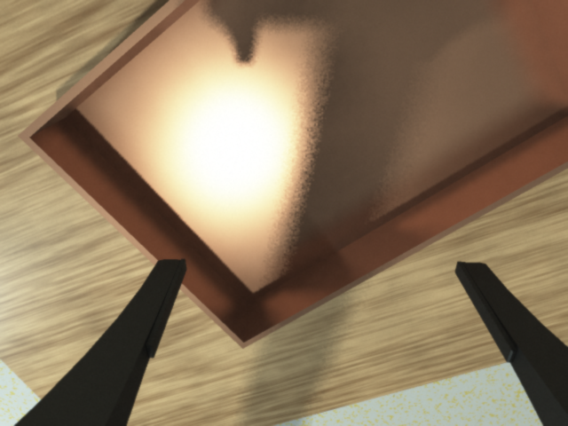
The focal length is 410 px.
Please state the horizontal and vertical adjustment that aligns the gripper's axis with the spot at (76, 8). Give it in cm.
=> left: 12.3, then up: 6.8
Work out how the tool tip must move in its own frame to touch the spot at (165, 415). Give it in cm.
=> left: 12.0, then down: 25.8, then forward: 12.6
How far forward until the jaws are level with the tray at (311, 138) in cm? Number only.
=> 13.2
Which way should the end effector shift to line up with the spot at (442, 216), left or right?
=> right
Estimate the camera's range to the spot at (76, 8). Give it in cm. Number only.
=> 21.5
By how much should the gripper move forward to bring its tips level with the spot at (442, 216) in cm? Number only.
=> 10.8
